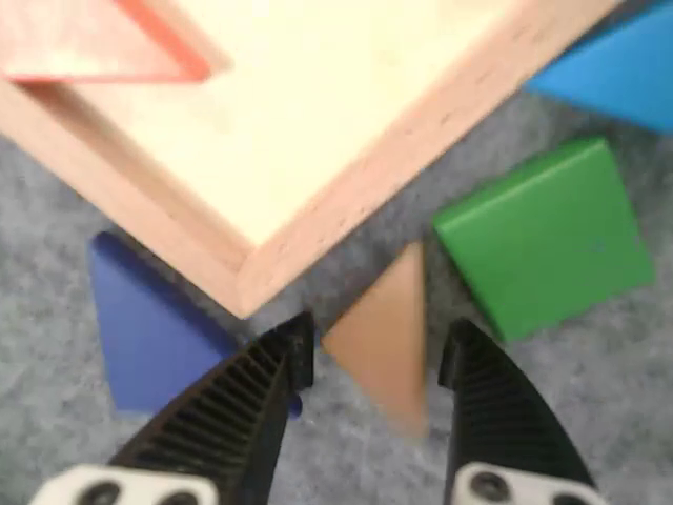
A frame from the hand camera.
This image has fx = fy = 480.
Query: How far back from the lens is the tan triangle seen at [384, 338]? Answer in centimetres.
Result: The camera is 10.7 cm from the tan triangle seen at [384, 338].
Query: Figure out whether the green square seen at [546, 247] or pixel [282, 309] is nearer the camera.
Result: The green square seen at [546, 247] is closer to the camera.
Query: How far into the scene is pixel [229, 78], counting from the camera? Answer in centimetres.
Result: Estimated at 9.3 cm.
